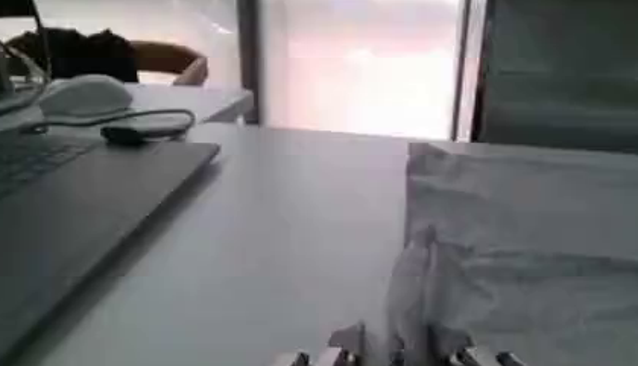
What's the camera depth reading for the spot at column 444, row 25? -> about 5.0 feet
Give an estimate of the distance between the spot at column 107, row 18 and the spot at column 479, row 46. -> about 4.6 feet
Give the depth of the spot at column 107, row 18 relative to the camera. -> about 6.0 feet
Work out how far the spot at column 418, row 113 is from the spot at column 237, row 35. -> about 2.1 feet
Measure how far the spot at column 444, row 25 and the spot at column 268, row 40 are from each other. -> about 1.9 feet
